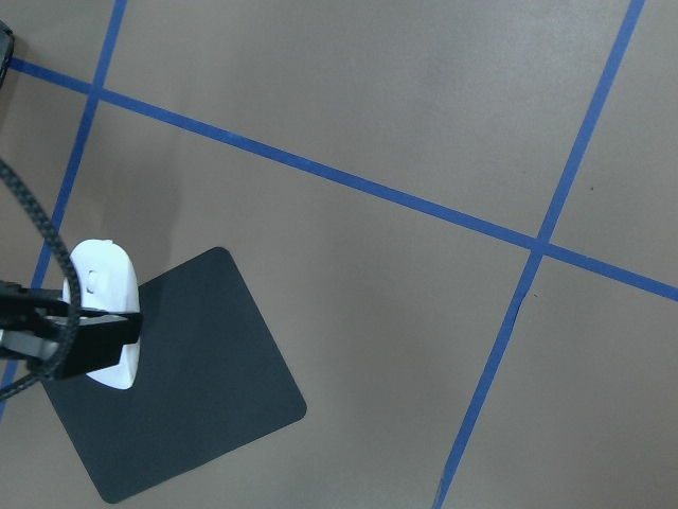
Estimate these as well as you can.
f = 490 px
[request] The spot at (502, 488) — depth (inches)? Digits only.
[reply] 16.1
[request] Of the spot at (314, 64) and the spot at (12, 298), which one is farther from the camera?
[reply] spot at (314, 64)
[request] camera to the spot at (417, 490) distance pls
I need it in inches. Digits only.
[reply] 16.4
